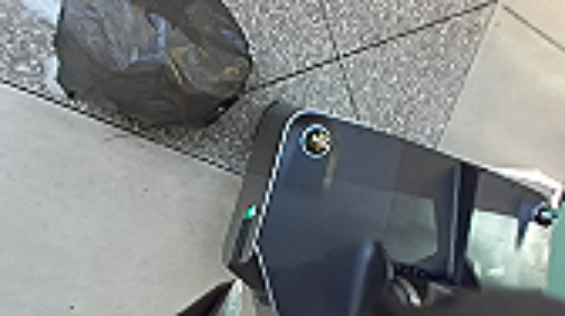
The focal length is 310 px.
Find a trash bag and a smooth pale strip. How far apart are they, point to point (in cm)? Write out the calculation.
Trash bag: pixel (159, 65), depth: about 49.0 cm
Smooth pale strip: pixel (109, 203), depth: about 70.2 cm
Difference in the image plane: about 32.4 cm
Depth difference = 70.2 - 49.0 = 21.2 cm
Distance = sqrt(difference in the image plane^2 + depth difference^2) = sqrt(32.4^2 + 21.2^2) = 38.7 cm
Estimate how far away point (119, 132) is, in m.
0.693
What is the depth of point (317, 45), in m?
0.810
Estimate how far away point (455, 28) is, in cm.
92.8
